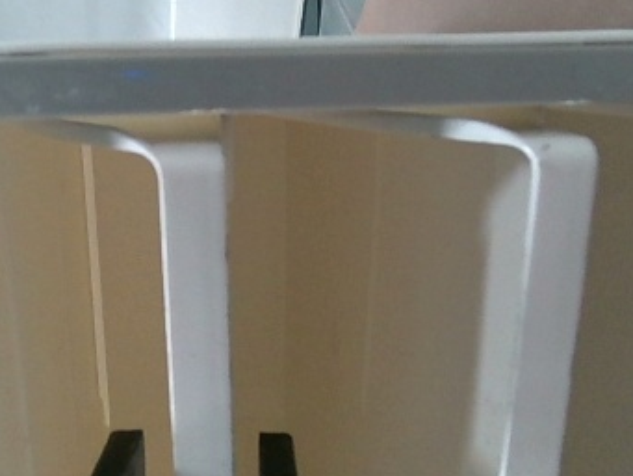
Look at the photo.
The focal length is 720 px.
Depth estimate for the thin white handle bar at (x=199, y=389), please.
~4.9 inches.

i need the depth for the spot at (x=119, y=445)
~6.0 inches.

which is deeper the spot at (x=602, y=348) or the spot at (x=188, y=475)
The spot at (x=602, y=348).

Between the spot at (x=602, y=348) and the thin white handle bar at (x=199, y=389), what's the distance?
~5.8 inches.

How far is the spot at (x=275, y=49) located from the spot at (x=188, y=475)?
~3.0 inches.

Between the spot at (x=275, y=49) and the spot at (x=4, y=212), how much farther out is the latter?
~2.7 inches.

How far away from the viewer does the spot at (x=490, y=56) sit?
~5.0 inches.

